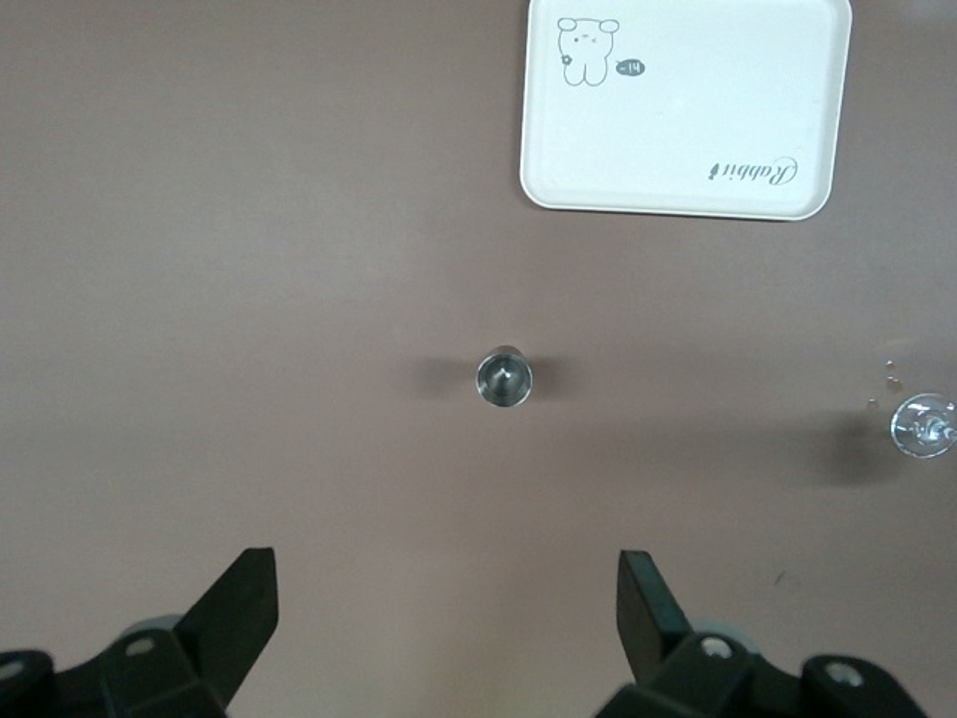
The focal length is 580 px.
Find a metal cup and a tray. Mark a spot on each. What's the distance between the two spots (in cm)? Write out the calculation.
Metal cup: pixel (503, 377), depth ≈ 50.7 cm
Tray: pixel (669, 105), depth ≈ 57.1 cm
Offset in the image plane ≈ 31.6 cm
Depth offset = 57.1 - 50.7 = 6.4 cm
Total distance = sqrt(offset in the image plane^2 + depth offset^2) = sqrt(31.6^2 + 6.4^2) = 32.2 cm
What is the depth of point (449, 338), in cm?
60.7
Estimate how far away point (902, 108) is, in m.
0.565
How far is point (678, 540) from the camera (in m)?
0.630
